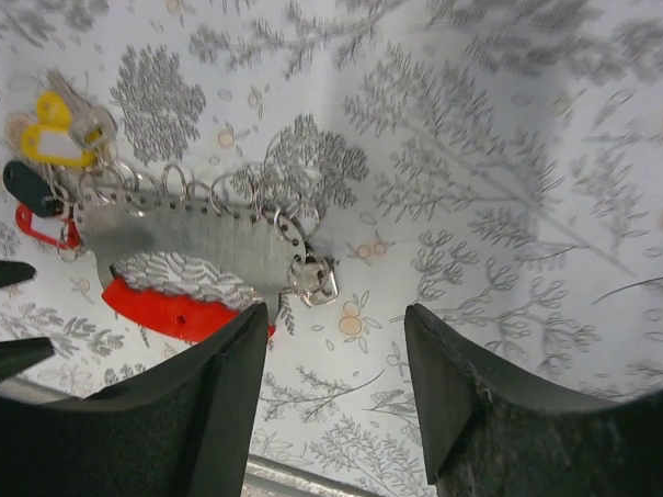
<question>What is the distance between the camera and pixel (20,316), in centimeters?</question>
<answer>30.7</answer>
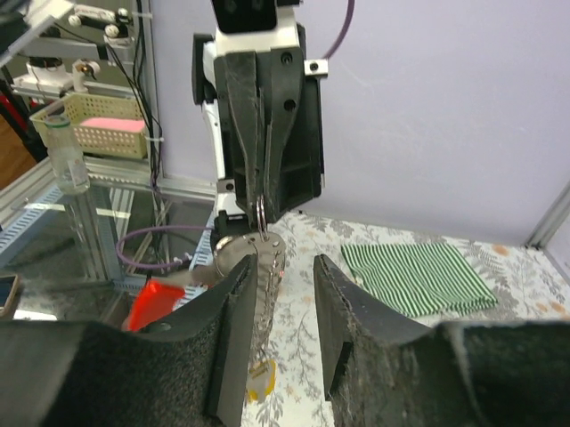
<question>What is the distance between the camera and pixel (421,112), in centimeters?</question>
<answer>76.4</answer>
